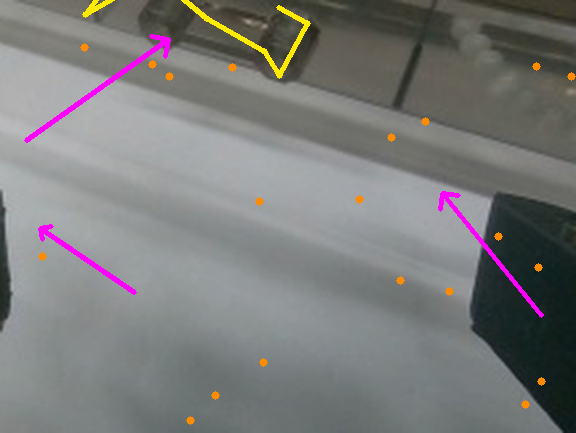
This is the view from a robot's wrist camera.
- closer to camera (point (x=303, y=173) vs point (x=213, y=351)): point (x=213, y=351)
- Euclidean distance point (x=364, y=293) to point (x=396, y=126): 5.3 cm
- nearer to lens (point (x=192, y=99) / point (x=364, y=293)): point (x=364, y=293)
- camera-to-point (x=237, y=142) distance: 16.0 cm
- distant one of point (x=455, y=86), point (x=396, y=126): point (x=396, y=126)
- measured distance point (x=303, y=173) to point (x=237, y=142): 2.0 cm
